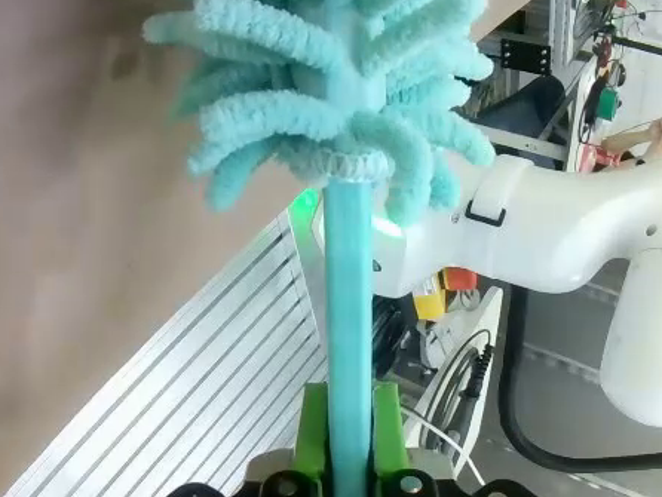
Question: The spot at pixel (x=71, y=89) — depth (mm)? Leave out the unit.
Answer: 135

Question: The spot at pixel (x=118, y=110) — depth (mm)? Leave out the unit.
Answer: 150

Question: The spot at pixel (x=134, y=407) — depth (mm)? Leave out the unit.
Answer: 369

